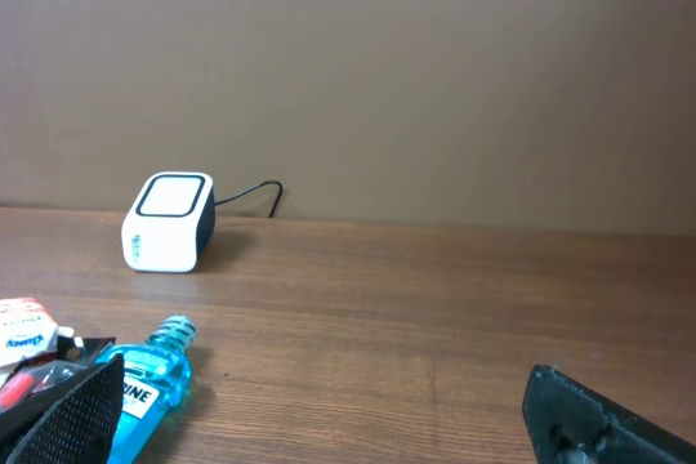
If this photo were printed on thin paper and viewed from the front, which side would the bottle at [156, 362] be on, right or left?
left
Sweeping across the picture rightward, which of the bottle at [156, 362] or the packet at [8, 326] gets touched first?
the packet
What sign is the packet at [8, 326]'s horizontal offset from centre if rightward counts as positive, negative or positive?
negative
